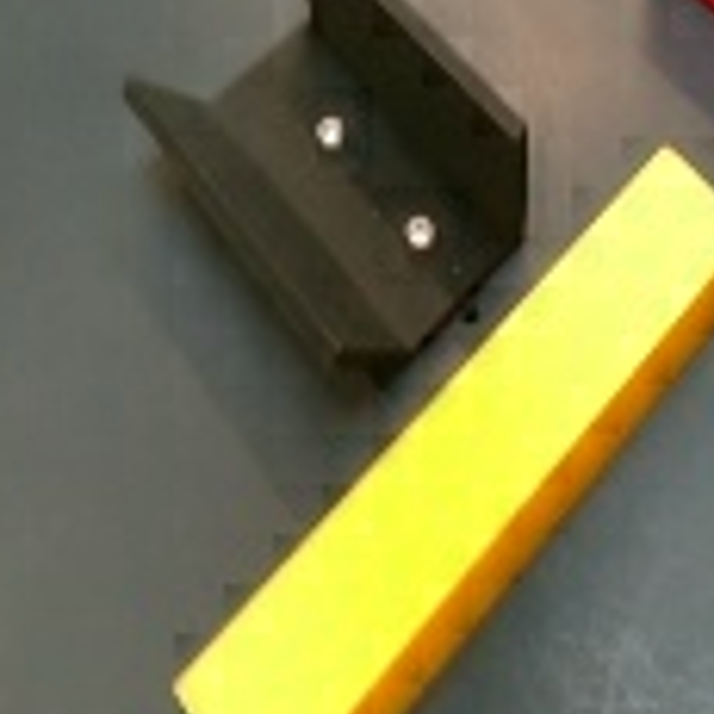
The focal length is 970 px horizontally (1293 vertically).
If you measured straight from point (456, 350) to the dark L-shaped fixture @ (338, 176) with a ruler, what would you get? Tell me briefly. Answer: Around 0.070 m, point to point.
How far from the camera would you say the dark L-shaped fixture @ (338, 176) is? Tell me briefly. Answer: Roughly 0.367 m.
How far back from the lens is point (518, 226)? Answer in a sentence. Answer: It's roughly 0.343 m from the lens.
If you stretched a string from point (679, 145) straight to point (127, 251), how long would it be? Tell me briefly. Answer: About 0.212 m.
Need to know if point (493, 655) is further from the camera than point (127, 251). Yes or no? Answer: no
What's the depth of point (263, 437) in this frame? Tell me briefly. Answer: Estimated at 0.336 m.
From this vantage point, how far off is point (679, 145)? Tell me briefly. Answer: Close to 0.361 m.
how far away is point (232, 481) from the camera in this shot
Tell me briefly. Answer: 0.331 m from the camera.
